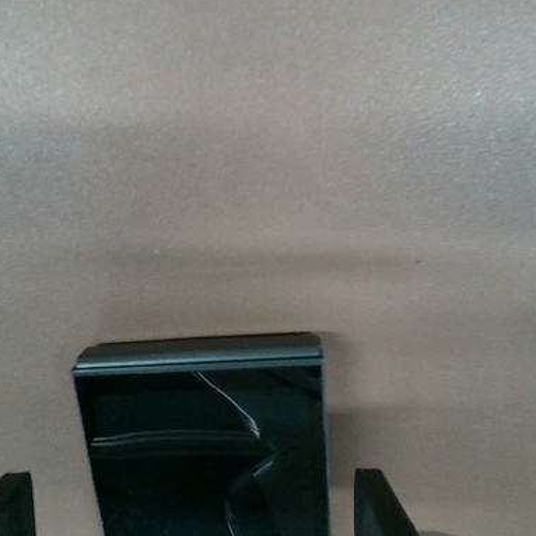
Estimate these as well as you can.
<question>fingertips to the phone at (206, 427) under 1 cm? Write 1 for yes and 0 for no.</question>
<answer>0</answer>
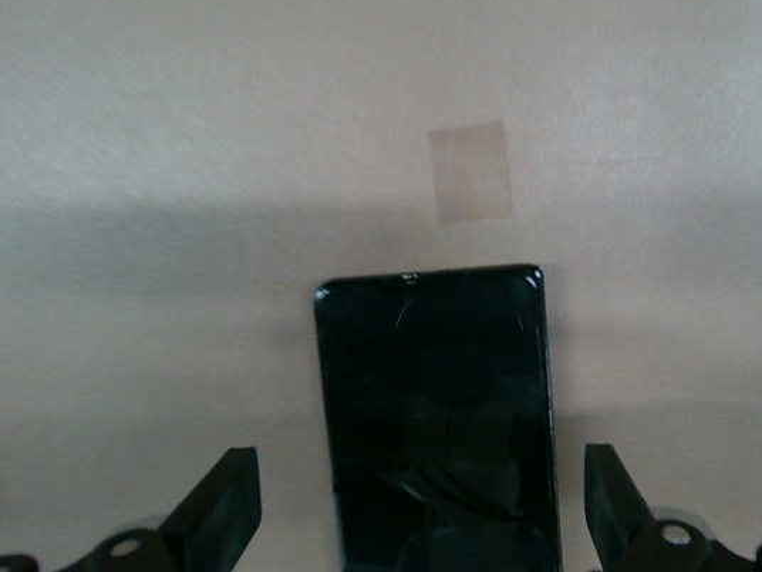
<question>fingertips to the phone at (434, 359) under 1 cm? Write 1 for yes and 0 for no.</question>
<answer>0</answer>
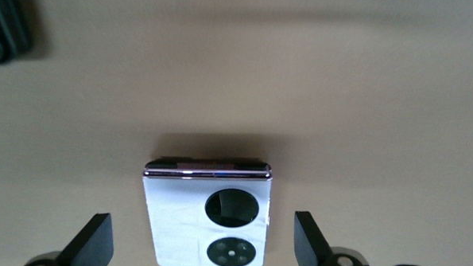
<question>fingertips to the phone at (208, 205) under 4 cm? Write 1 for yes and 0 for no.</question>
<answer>1</answer>
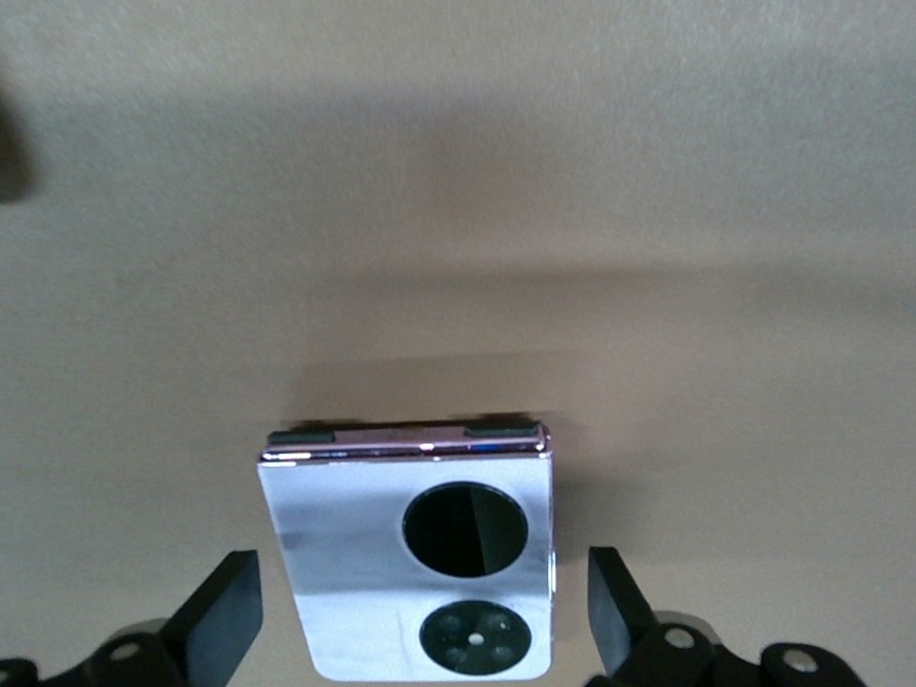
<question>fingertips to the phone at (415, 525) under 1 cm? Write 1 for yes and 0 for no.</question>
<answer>0</answer>
